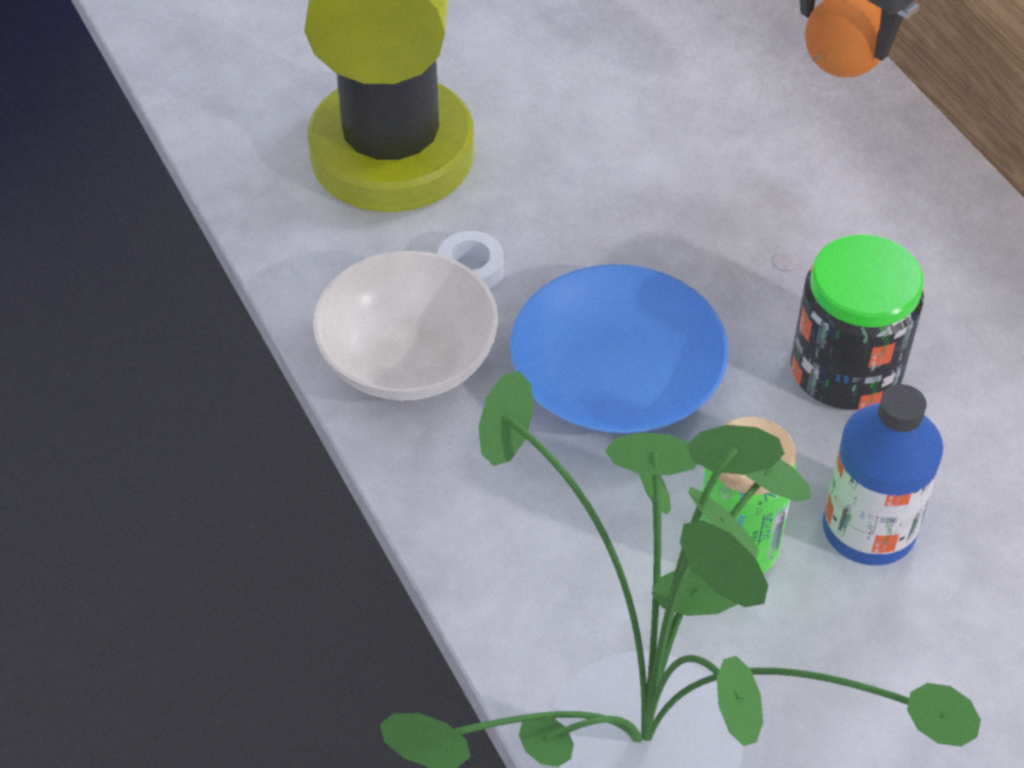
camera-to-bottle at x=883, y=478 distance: 1.22 m
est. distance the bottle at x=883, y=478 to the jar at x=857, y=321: 0.14 m
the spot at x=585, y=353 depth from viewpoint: 1.41 m
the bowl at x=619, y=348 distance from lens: 1.42 m
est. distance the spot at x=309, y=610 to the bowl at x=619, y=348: 0.78 m
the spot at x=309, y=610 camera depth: 2.07 m
